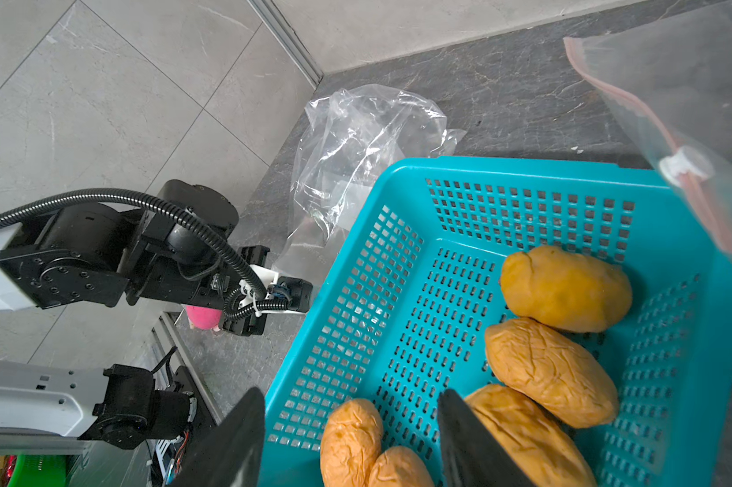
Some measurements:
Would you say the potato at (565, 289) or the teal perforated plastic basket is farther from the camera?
the teal perforated plastic basket

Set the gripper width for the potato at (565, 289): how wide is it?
5.7 cm

